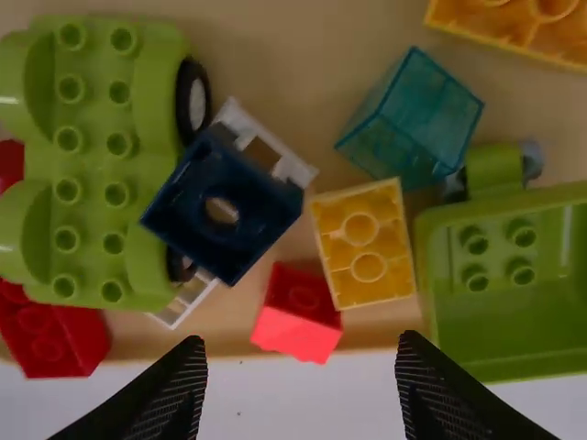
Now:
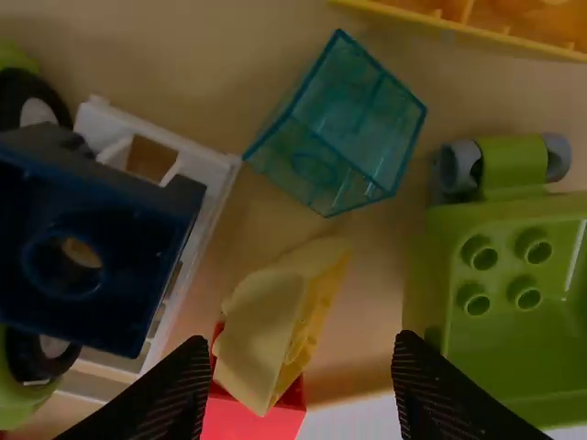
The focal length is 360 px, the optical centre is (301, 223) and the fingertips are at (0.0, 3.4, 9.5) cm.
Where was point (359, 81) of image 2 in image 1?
[428, 84]
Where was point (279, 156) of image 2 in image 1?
[363, 145]
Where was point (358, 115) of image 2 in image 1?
[428, 111]
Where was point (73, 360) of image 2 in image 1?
[194, 275]
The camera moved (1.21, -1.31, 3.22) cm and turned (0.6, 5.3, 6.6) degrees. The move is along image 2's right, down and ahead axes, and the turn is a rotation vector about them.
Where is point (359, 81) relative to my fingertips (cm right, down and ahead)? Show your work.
In image 1: (428, 84)
Lens distortion: small, but the point shifts too little to triangulate reliably
Depth ~ 8.8 cm
Right of the camera = (x - centre x) * depth / focal length = (359 - 301) * 8.8 / 360 = 1.4 cm
Down from the camera = (y - centre y) * depth / focal length = (81 - 223) * 8.8 / 360 = -3.5 cm
Offset = (right, down, depth) - fingertips = (1.4, -3.5, 8.8) - (0.0, 3.4, 9.5) = (1.4, -6.9, -0.7) cm
Would closing now pinch that exact spot? no
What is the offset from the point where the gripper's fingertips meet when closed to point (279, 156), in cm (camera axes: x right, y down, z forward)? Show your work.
In image 1: (363, 145)
Lens distortion: small
With the camera's turn undone = (363, 145) rotated by (-0.6, -5.3, -6.6) degrees = (320, 145)
Shift in x = 320 - 279 = 41 px
Pixels from centre = 320 - 301 = 19 px
Depth = (focal length * move right - pixels from centre * move ahead) / shift = (360 * 1.21 - 19 * 3.22) / 41 = (435.6 - 61.18) / 41 = 374.42 / 41 = 9.1 cm
Right of the camera = (x - centre x) * depth / focal length = (279 - 301) * 9.1 / 360 = -0.6 cm
Down from the camera = (y - centre y) * depth / focal length = (156 - 223) * 9.1 / 360 = -1.7 cm
Offset = (right, down, depth) - fingertips = (-0.6, -1.7, 9.1) - (0.0, 3.4, 9.5) = (-0.6, -5.1, -0.4) cm
Would closing now pinch that exact spot? no
